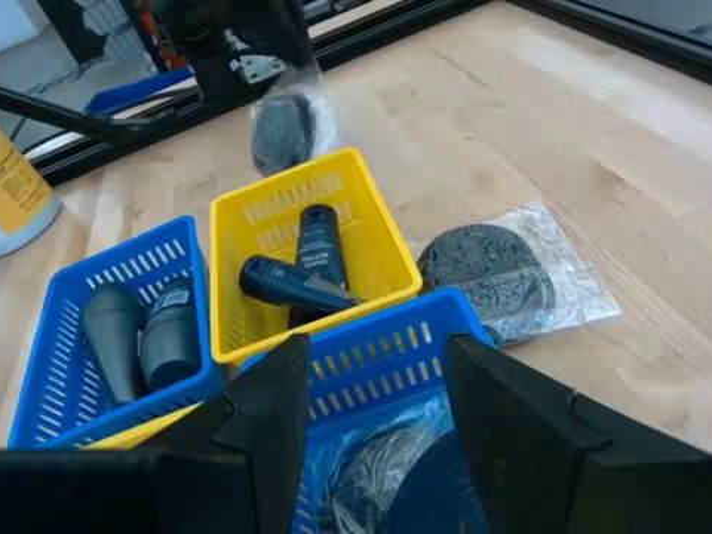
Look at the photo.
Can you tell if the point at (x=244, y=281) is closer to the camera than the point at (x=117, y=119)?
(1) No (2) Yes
(2) Yes
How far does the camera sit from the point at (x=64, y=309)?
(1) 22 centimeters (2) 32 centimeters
(2) 32 centimeters
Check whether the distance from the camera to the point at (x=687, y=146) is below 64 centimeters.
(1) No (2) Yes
(2) Yes
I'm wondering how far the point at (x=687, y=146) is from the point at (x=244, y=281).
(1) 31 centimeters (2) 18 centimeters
(1) 31 centimeters
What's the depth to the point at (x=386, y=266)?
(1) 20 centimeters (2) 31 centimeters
(2) 31 centimeters
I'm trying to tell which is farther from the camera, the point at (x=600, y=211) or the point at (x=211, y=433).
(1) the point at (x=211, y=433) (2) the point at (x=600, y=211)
(2) the point at (x=600, y=211)
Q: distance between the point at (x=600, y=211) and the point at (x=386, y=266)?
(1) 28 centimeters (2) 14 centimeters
(2) 14 centimeters
